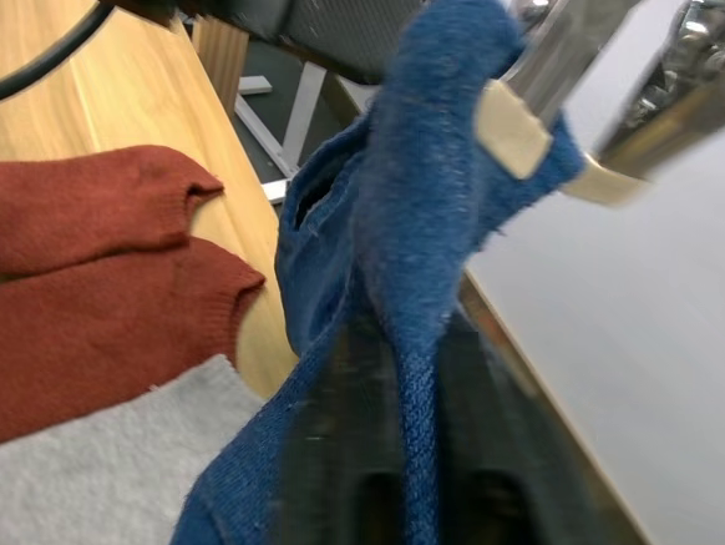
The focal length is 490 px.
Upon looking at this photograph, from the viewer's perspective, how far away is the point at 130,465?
206 millimetres

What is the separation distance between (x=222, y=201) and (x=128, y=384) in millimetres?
145

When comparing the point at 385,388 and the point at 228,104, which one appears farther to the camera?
the point at 228,104

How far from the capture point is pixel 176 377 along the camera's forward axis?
0.770 feet

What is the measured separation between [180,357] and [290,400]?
6.59 inches

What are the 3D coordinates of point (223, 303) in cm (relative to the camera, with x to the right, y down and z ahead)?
(-7.7, 1.7, 26.8)

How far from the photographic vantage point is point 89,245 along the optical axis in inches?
10.32

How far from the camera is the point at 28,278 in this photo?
241 millimetres

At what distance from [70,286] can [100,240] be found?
0.032 metres

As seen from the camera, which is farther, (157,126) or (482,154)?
(157,126)

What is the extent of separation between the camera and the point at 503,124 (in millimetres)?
89

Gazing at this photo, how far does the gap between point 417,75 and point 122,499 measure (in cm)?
20.4

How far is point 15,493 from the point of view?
0.613 feet

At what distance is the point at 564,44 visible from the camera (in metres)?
0.090

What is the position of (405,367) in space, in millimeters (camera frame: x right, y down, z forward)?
(6, 14, 70)

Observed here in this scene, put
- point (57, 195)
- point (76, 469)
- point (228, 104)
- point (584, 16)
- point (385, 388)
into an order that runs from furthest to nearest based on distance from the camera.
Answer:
point (228, 104), point (57, 195), point (76, 469), point (584, 16), point (385, 388)

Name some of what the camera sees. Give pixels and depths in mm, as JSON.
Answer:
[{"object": "blue sock", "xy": [421, 211], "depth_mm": 75}]

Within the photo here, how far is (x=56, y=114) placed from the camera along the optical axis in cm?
32.7
